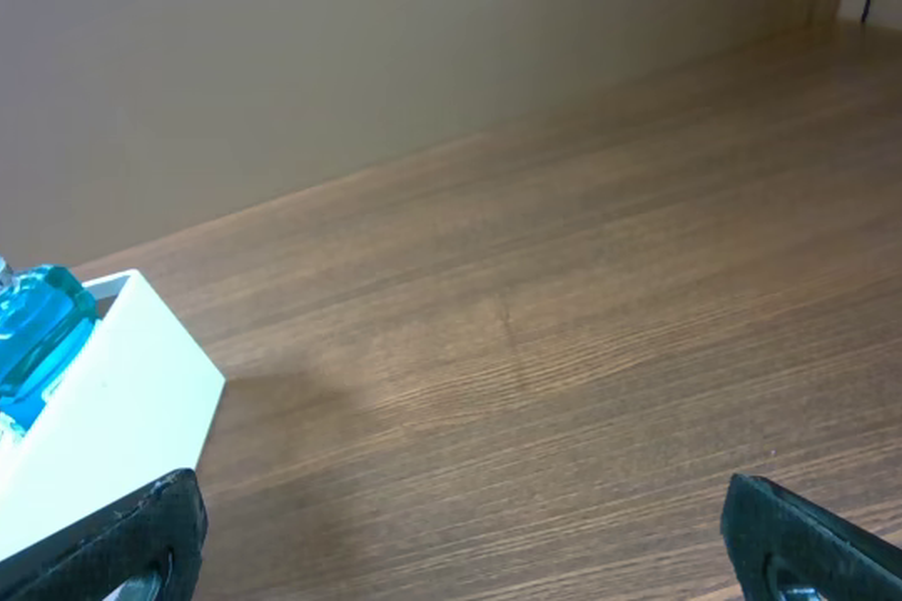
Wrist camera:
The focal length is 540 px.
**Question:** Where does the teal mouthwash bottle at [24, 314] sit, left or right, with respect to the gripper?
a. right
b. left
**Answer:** b

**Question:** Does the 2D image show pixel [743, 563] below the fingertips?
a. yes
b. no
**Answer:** a

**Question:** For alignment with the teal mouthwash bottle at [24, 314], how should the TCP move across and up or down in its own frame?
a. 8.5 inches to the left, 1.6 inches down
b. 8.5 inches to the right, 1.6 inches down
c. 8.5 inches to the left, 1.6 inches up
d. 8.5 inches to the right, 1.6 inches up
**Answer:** a

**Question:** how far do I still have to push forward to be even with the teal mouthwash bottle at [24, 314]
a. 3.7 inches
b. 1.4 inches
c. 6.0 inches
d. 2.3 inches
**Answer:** c

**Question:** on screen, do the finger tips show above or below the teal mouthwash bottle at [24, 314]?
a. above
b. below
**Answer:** b

